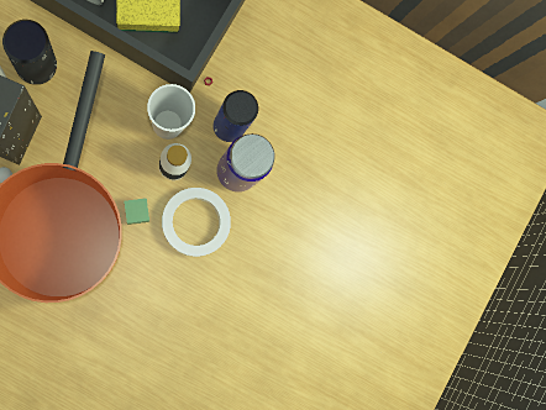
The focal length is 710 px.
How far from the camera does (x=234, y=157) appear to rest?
101.5 cm

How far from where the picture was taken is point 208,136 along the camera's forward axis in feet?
3.818

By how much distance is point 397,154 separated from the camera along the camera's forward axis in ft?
4.011

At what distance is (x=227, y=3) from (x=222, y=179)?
30.3 centimetres

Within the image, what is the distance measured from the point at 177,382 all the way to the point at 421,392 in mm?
398

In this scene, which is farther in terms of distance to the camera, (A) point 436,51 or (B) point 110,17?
(A) point 436,51

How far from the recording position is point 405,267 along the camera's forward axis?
1.205 metres

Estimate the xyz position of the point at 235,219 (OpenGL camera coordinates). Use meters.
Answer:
(-0.061, -0.023, -1.159)

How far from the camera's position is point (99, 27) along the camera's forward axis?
3.532 ft

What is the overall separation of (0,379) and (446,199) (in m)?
0.778

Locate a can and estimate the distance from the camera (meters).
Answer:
(235,115), 1.038 meters

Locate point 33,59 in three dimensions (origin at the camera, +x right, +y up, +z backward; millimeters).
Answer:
(-344, 210, -1004)

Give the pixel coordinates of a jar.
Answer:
(246, 162)

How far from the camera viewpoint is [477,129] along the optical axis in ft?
4.116

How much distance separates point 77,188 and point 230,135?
0.257 metres

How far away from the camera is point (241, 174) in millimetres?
1017

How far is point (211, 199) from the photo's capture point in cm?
113.0
